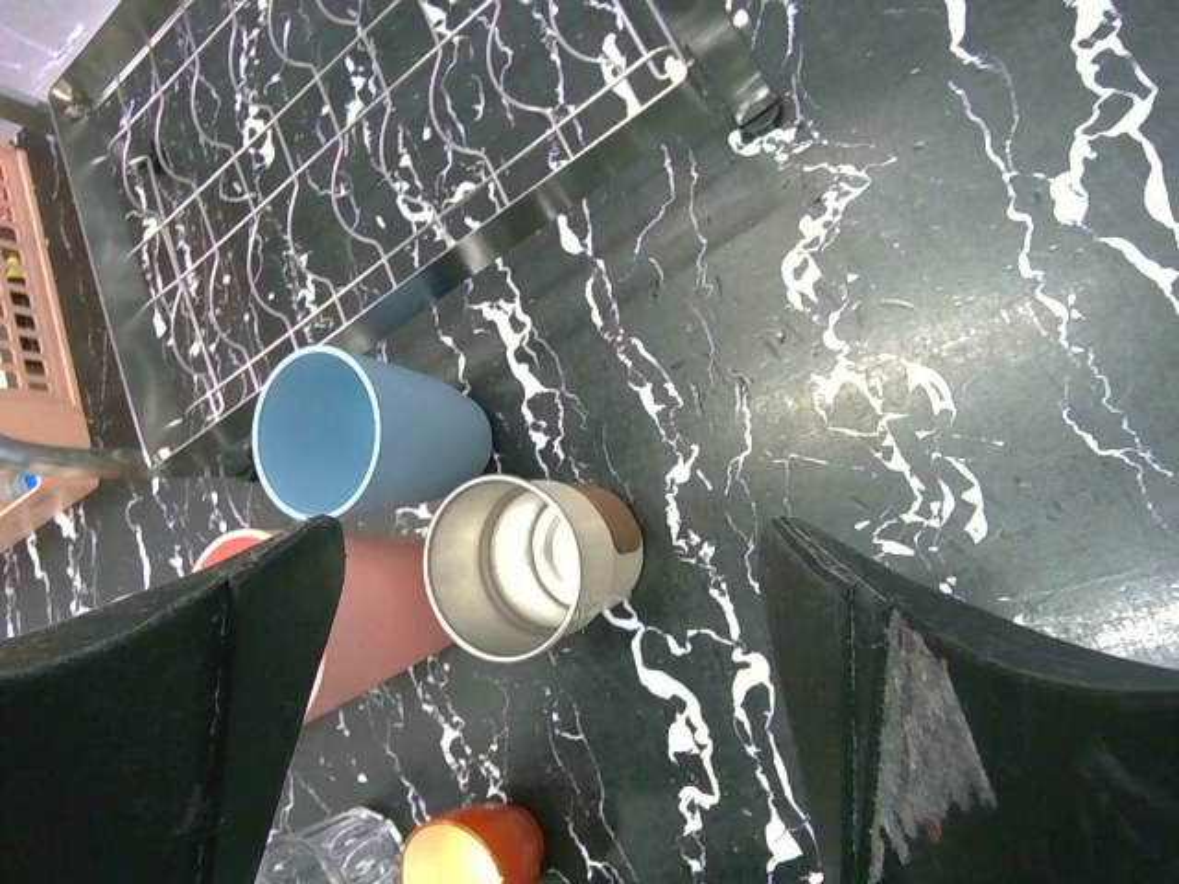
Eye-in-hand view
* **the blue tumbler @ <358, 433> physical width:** 67 mm
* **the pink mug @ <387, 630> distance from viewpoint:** 315 mm
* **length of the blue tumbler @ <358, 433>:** 115 mm
